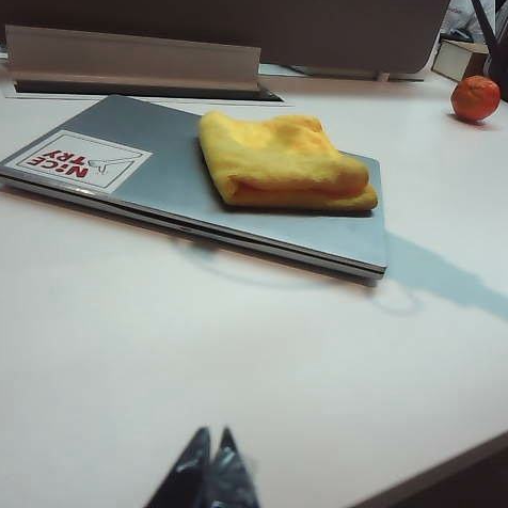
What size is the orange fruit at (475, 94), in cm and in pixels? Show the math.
Real size: about 7.3 cm
Opposite edges: (475, 76), (475, 120)
Apparent size = 120 - 76 = 44 px
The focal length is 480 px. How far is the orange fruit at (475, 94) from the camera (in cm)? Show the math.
Distance = focal length * real size / apparent size = 480 * 7.3 / 44 = 79.6 cm
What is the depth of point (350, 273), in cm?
39.5
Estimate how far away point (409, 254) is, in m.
0.438
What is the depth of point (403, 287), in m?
0.394
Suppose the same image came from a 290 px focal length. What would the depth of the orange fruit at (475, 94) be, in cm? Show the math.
Distance = focal length * real size / apparent size = 290 * 7.3 / 44 = 48.1 cm
